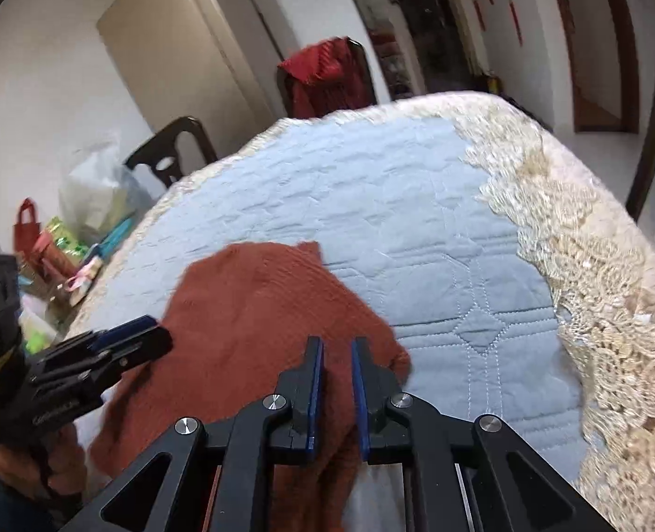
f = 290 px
Input: Of the garment located at [253, 315] and point [533, 108], which sits deeper in the scene?
Output: point [533, 108]
Input: Is point [429, 376] less than 20 cm from the camera?
Output: Yes
Input: Roughly how far is point [369, 228] from the garment located at [253, 315] in the actual scene? Answer in centimeters. Number only.
Output: 11.9
Input: how about point [369, 228], is it farther than 12 cm from the camera
Output: Yes
